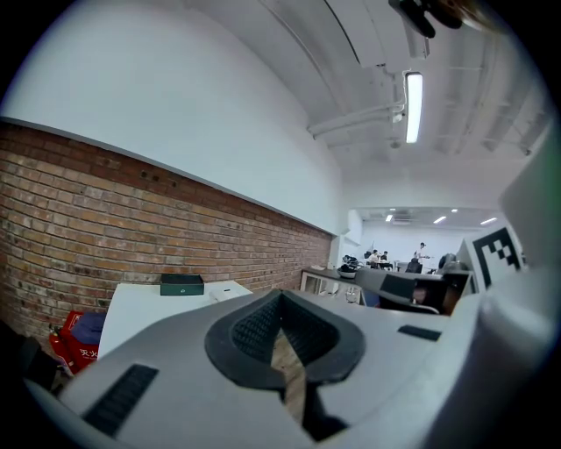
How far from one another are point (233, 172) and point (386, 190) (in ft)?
10.80

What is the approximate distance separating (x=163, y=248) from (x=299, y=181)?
1465 mm

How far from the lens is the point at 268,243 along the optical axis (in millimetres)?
1365

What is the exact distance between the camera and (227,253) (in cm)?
100.2

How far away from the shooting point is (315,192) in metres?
1.90

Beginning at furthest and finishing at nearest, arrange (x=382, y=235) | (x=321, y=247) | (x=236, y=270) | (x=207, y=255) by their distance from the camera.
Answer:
(x=382, y=235) → (x=321, y=247) → (x=236, y=270) → (x=207, y=255)

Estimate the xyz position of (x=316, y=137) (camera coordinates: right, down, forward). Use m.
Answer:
(0.578, -1.403, 1.876)

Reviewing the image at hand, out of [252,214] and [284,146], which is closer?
[252,214]

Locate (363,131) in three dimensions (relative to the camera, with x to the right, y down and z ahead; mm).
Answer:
(1452, -1631, 1841)

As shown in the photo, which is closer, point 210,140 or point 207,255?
point 210,140

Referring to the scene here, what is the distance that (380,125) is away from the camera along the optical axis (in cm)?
158.6

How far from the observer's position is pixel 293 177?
1.45 metres

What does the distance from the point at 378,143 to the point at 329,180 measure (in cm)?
135.6

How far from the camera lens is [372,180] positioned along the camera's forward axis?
110.02 inches

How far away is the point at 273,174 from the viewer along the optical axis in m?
1.20

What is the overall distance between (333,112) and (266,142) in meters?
1.52

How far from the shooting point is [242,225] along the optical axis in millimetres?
1113
